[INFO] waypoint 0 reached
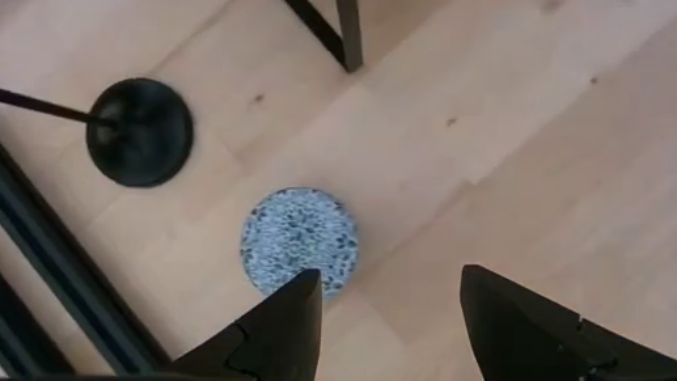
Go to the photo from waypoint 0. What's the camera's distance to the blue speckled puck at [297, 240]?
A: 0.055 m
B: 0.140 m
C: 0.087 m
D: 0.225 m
D
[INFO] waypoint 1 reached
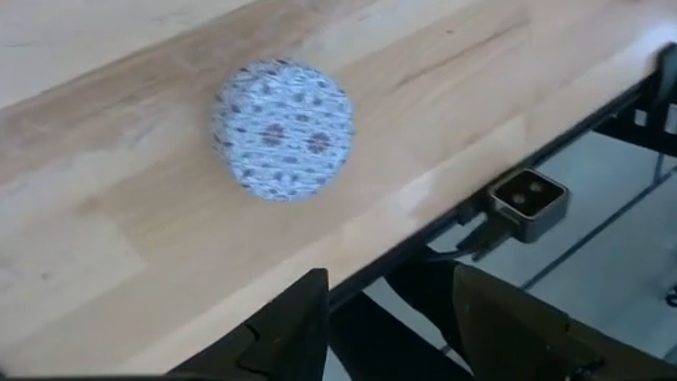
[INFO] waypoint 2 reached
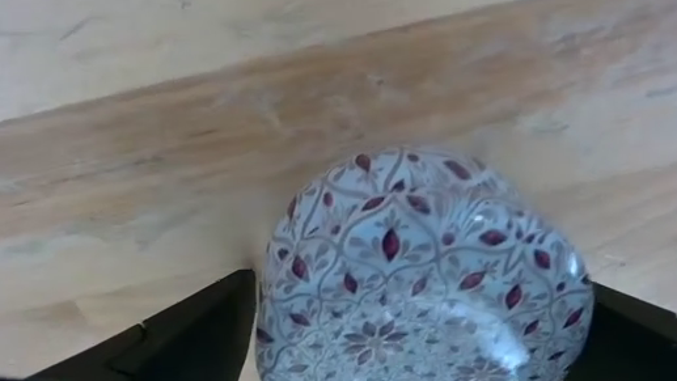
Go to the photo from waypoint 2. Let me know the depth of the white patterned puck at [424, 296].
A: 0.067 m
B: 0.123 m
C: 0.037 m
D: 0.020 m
A
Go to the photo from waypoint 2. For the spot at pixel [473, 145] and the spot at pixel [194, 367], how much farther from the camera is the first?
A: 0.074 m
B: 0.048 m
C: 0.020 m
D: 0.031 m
D
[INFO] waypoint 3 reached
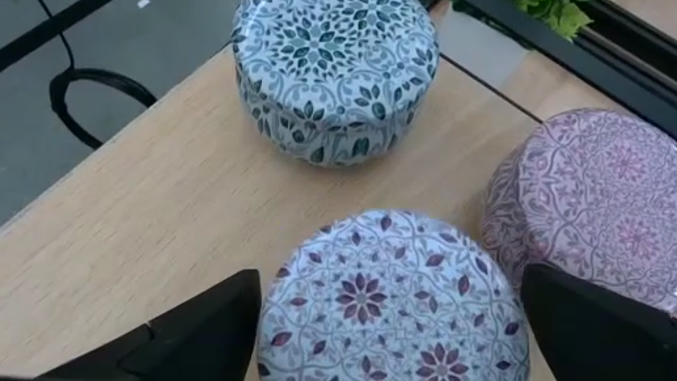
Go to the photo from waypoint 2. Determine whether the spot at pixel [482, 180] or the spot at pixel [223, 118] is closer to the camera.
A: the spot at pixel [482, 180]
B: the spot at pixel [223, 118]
A
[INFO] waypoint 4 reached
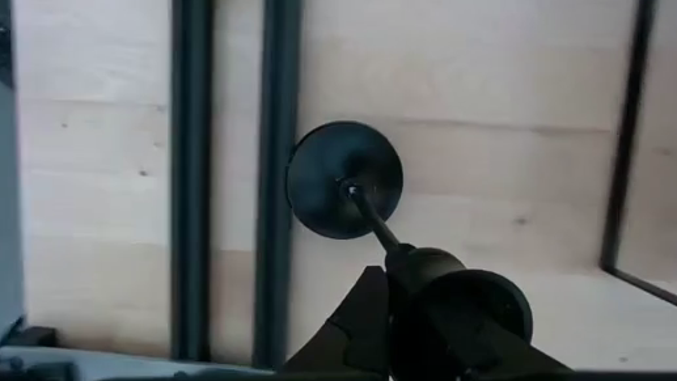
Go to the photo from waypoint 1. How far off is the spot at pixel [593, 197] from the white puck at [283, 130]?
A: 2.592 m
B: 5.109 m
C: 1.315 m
A
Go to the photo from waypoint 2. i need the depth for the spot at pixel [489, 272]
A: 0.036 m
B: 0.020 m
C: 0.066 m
C
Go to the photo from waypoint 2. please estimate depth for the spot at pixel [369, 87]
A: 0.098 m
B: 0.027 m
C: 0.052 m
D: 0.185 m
A
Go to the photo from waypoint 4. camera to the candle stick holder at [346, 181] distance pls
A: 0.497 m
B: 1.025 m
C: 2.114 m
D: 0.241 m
D
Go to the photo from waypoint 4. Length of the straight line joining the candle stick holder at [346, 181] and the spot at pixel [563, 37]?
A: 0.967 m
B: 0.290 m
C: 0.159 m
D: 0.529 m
C
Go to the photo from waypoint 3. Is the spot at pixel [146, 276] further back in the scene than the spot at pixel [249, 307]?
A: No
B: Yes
B
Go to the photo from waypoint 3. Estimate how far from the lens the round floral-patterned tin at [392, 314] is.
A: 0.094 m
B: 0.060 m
A
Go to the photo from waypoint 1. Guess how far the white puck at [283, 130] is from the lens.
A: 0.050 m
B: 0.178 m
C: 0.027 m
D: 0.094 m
B
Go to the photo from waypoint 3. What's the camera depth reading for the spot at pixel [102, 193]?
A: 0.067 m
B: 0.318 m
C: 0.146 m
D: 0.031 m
C
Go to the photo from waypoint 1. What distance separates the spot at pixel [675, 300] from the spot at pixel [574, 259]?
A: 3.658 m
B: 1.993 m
B
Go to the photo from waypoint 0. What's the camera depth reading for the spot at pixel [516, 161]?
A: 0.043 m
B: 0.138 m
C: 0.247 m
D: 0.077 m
C
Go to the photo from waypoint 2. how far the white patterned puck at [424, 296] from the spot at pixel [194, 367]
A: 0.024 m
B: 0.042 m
B
